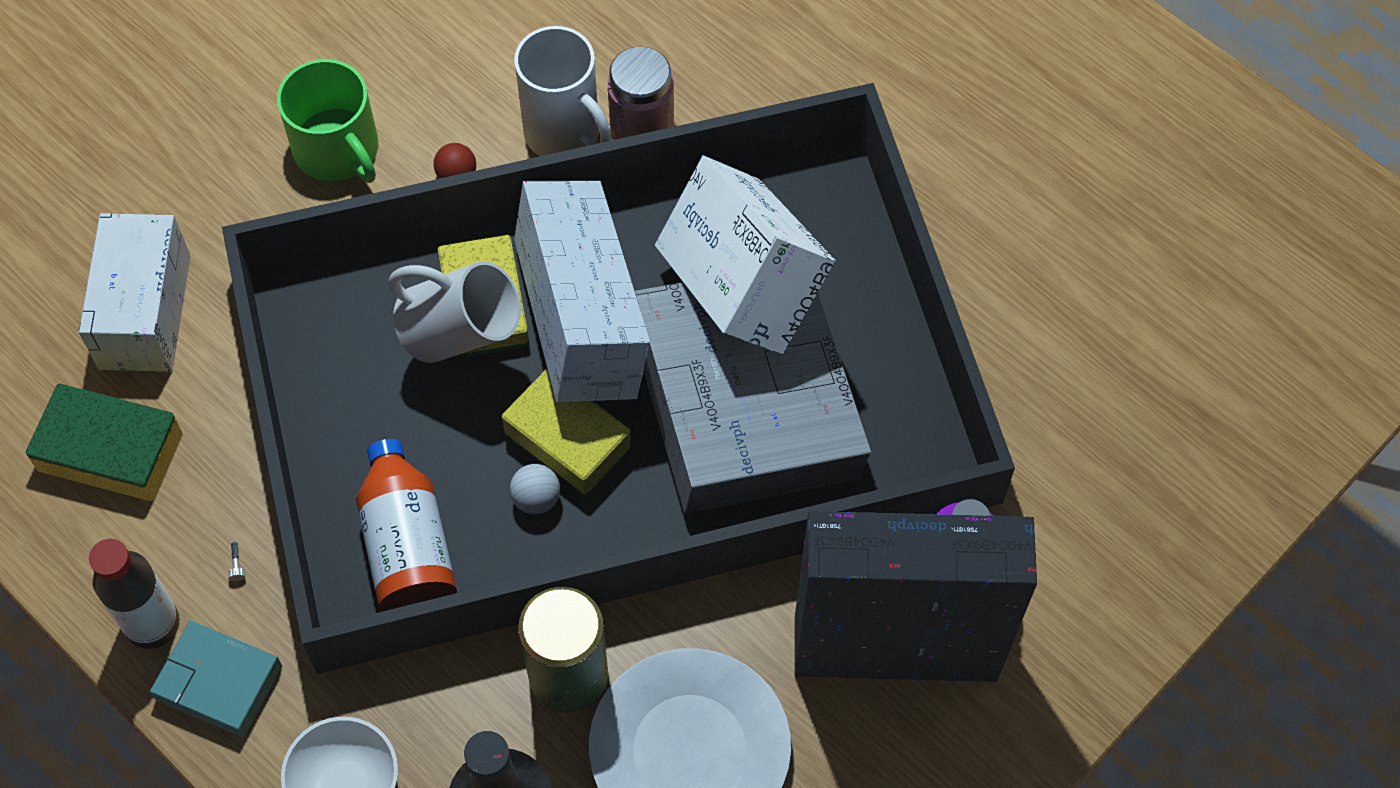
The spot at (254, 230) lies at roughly 1.84 meters from the camera.
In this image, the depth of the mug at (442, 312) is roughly 1.75 meters.
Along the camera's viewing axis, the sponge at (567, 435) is 1.79 meters out.
